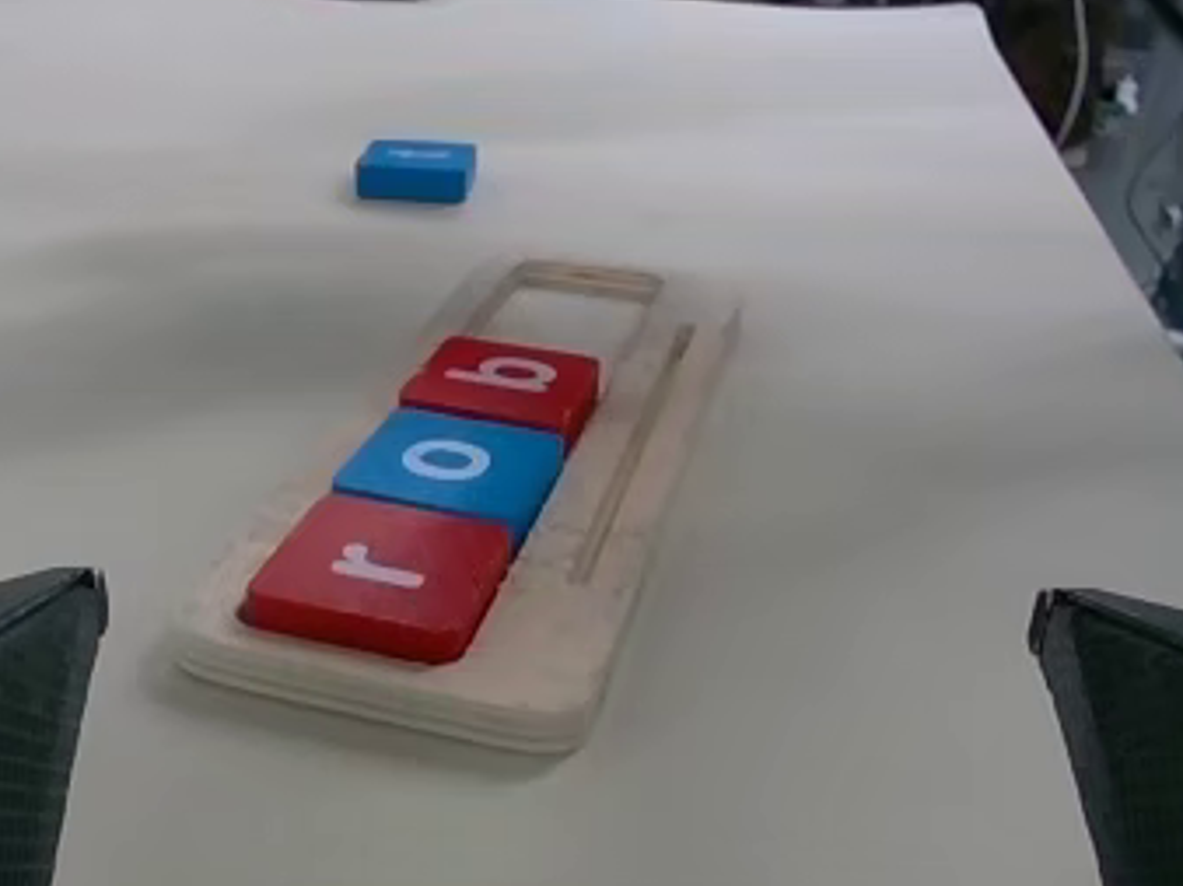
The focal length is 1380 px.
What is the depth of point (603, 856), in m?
0.171
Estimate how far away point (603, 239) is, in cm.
37.8
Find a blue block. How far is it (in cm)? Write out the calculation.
Pixel: (411, 169)
Edge pixels: (355, 173), (474, 173)
Apparent size = 474 − 355 = 119 px
Real size ≈ 3.5 cm
Depth = focal length × real size ÷ apparent size = 1380 × 3.5 ÷ 119 = 40.6 cm
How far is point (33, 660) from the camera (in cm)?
8.9
